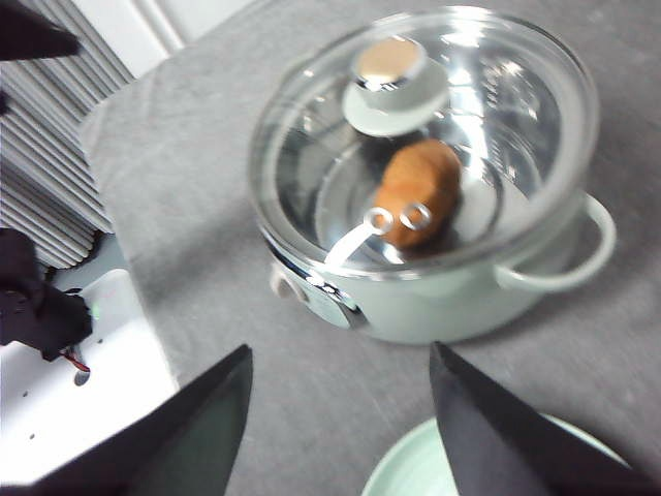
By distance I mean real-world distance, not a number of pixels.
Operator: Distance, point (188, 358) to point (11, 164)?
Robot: around 129.7 centimetres
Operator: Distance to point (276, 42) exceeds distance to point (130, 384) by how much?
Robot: around 21.6 centimetres
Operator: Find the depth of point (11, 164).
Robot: around 138.6 centimetres
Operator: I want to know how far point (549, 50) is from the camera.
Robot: around 32.0 centimetres
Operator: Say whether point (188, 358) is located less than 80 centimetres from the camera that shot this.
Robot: yes
